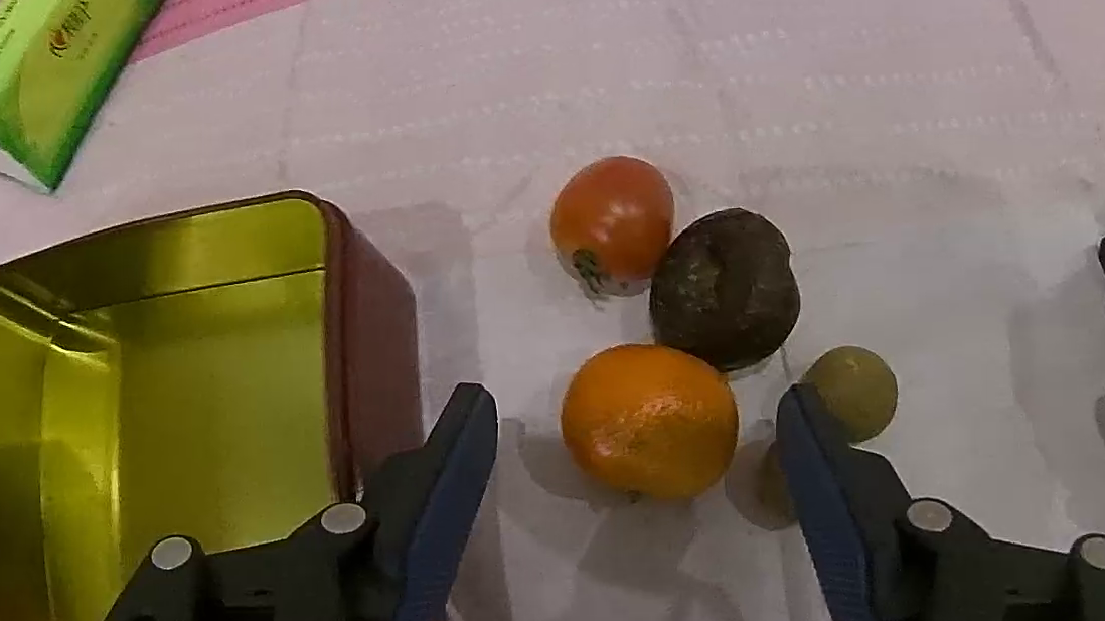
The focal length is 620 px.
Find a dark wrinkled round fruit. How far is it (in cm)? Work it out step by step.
Location: (724, 296)
Endpoints: (663, 257), (796, 318)
Size in pixels = sqrt((796 - 663)^2 + (318 - 257)^2) = 146 px
Real size ≈ 3.5 cm
Depth = focal length * real size / size in pixels = 620 * 3.5 / 146 = 14.9 cm
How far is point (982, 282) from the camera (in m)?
0.168
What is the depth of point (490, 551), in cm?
14.1
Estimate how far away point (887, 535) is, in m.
0.071
